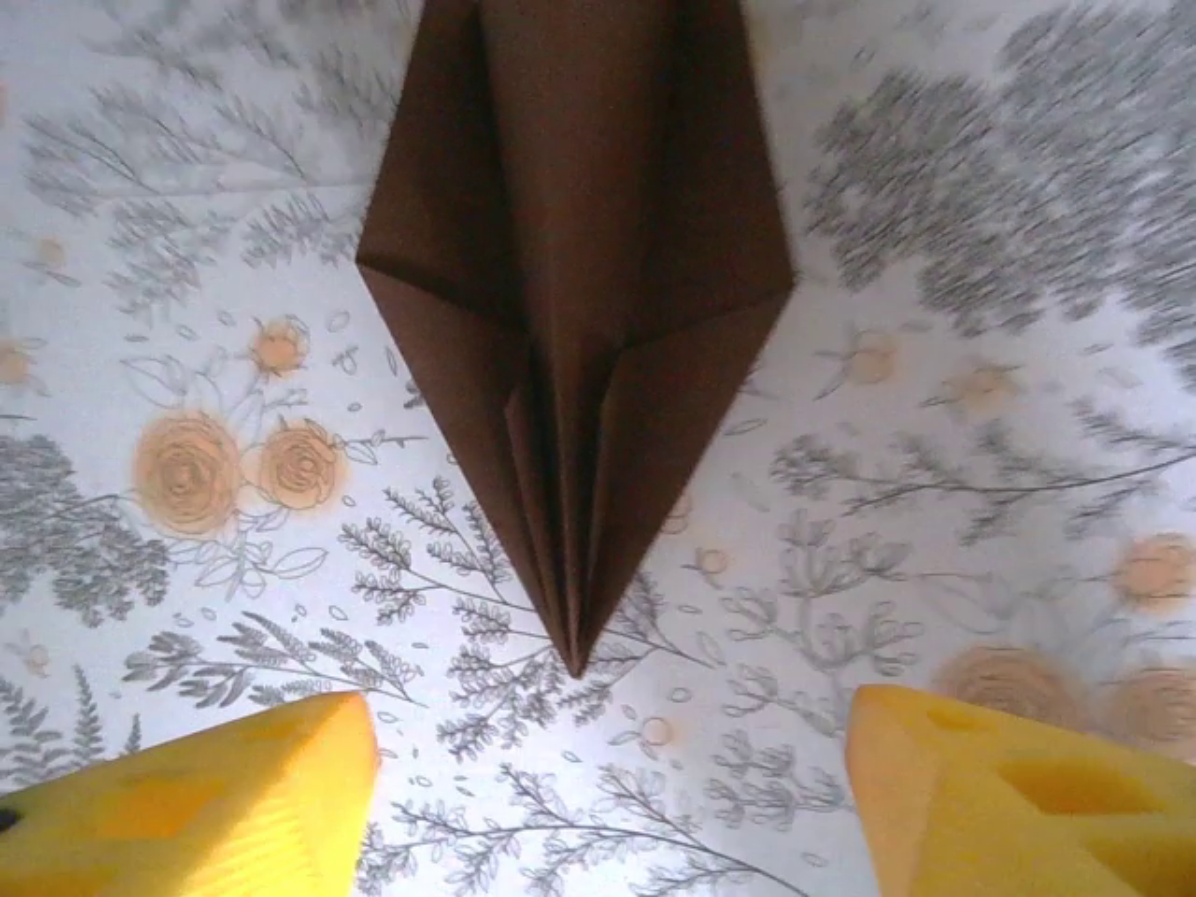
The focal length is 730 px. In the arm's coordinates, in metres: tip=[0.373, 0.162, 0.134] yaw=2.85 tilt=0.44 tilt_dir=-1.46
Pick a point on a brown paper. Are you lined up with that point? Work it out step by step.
Brown paper: pixel (574, 266)
Going straight down, the gripper lands at: (684, 555)
Offset right in the picture ≈ -0.024 m
Offset up in the picture ≈ 0.079 m
Picture right, in the arm's axes = (cos(yaw), sin(yaw)) = (cos(2.85), sin(2.85)) = (-0.958, 0.287)
Picture up, in the arm's axes = (-sin(yaw), cos(yaw)) = (-0.287, -0.958)
Move = offset right × picture right + offset up × picture up = -0.024 × (-0.958, 0.287) + 0.079 × (-0.287, -0.958) = (0.000, -0.083) m
New position = tip + move = (0.373, 0.162) + (0.000, -0.083) = (0.373, 0.079) m
Distance to move = √(0.000² + (-0.083)²) = 0.083 m
Lined up (within 0.02 m)? 0.083 ≥ 0.02, so no
